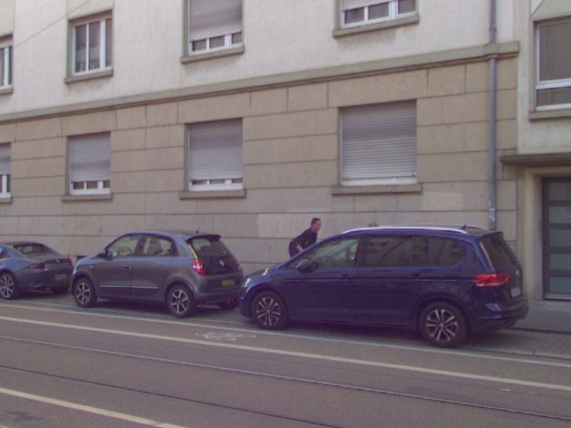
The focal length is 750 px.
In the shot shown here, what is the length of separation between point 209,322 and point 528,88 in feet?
23.0

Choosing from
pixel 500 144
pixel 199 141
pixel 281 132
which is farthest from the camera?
pixel 199 141

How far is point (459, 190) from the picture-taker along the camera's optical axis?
1467 cm

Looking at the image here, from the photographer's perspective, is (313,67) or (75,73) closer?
(313,67)

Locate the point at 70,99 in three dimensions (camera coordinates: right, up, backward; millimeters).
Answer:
(-5961, 3111, -20103)

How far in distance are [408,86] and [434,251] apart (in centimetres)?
518

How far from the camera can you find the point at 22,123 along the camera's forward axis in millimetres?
21121

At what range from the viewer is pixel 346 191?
1575 centimetres

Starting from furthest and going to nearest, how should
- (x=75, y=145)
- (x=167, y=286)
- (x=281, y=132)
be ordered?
(x=75, y=145) > (x=281, y=132) > (x=167, y=286)

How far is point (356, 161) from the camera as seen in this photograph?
1597 cm

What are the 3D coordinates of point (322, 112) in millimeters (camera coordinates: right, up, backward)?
(759, 2104, -16128)

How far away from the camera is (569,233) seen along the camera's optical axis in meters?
14.2

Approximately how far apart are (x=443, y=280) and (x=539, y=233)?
4201mm

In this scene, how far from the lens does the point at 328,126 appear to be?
16052 millimetres

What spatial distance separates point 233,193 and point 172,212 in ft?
6.27

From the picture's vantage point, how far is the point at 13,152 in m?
21.2

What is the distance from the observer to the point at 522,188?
14.1 metres

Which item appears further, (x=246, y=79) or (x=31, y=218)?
(x=31, y=218)

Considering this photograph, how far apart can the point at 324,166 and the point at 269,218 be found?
1.74m

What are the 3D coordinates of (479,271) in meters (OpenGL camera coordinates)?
(2.57, -0.75, -10.52)

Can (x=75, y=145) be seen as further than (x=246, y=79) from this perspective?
Yes

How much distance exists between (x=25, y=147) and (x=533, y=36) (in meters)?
13.8

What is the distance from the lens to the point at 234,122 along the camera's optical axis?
1747 cm
